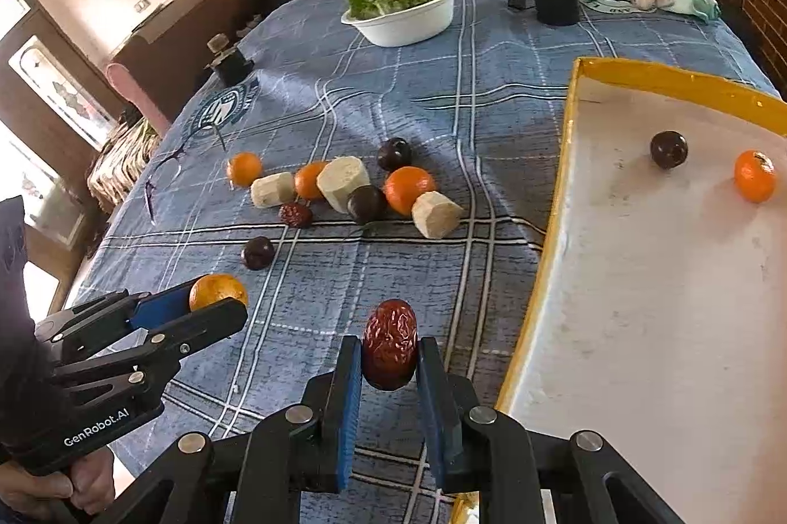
1. In a depth image where larger numbers mean farther from the camera, which would have the larger value, the red date or the dark plum?
(a) the dark plum (b) the red date
a
2. Suppose the picture is spun 180°: on which side of the red date does the dark plum land, left or right?
(a) left (b) right
a
3. In photo terms, if a rope tied to the dark plum is pulled rightwards, does the dark plum move toward the centre or away from the centre?
(a) away from the centre (b) toward the centre
a
4. Which side of the photo, bottom or top, should a crop start from so that the dark plum disappears before the red date?
(a) bottom (b) top
b
5. If the red date were perfectly sharp in this shot, would any blur on the dark plum come from it being behind the focus or in front of the focus?
(a) behind the focus (b) in front of the focus
a
